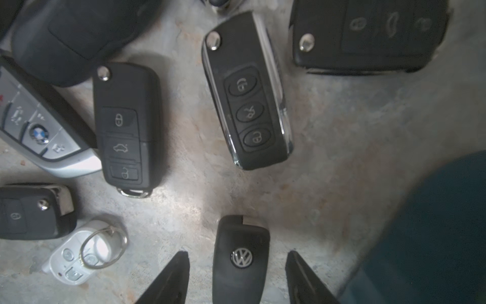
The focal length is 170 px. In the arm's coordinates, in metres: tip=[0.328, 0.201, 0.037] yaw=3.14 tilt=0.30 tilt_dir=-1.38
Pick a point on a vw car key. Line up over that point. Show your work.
Vw car key: at (240, 276)
Going straight down, the gripper lands at: (237, 249)
Error right in the picture ≈ 0.002 m
Error up in the picture ≈ -0.016 m
Picture right, in the arm's axes = (cos(yaw), sin(yaw)) = (cos(3.14), sin(3.14)) = (-1.000, 0.002)
Picture up, in the arm's axes = (-sin(yaw), cos(yaw)) = (-0.002, -1.000)
Move = error right · picture right + error up · picture up = 0.002 · (-1.000, 0.002) + (-0.016) · (-0.002, -1.000) = (-0.002, 0.016) m
Target = tip + move = (0.328, 0.201) + (-0.002, 0.016) = (0.326, 0.217) m
Length of the move = √((-0.002)² + 0.016²) = 0.016 m
Lined up to begin with (within 0.02 m)? 0.016 < 0.02, so yes
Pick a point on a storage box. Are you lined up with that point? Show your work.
Storage box: at (433, 223)
Going straight down, the gripper lands at: (237, 249)
Error right in the picture ≈ 0.103 m
Error up in the picture ≈ 0.021 m
Picture right, in the arm's axes = (cos(yaw), sin(yaw)) = (cos(3.14), sin(3.14)) = (-1.000, 0.002)
Picture up, in the arm's axes = (-sin(yaw), cos(yaw)) = (-0.002, -1.000)
Move = error right · picture right + error up · picture up = 0.103 · (-1.000, 0.002) + 0.021 · (-0.002, -1.000) = (-0.103, -0.021) m
Target = tip + move = (0.328, 0.201) + (-0.103, -0.021) = (0.225, 0.180) m
Length of the move = √((-0.103)² + (-0.021)²) = 0.105 m
Lined up (within 0.02 m)? 0.105 ≥ 0.02, so no
